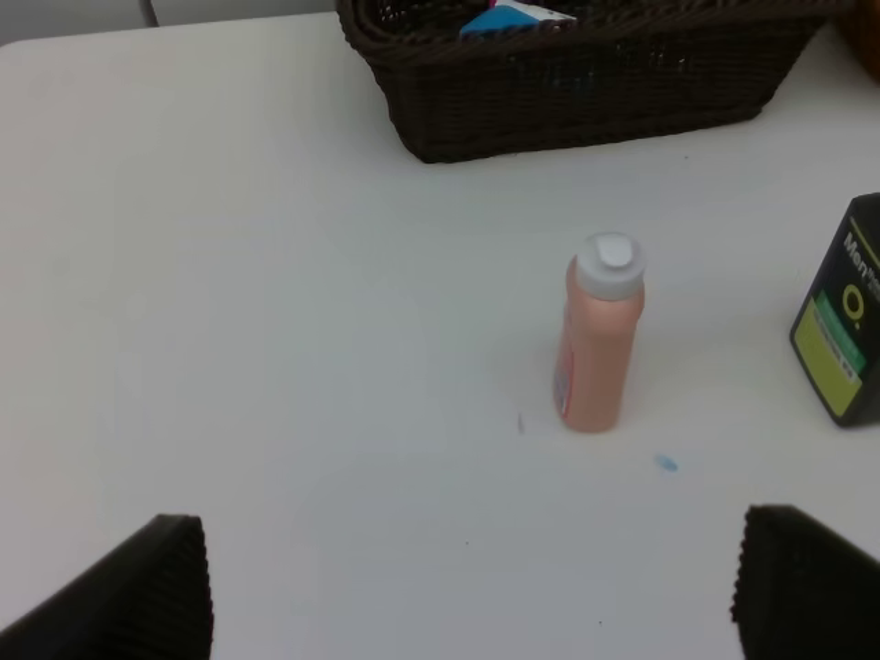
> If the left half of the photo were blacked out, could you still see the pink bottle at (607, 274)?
yes
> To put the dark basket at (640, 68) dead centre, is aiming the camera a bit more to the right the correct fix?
yes
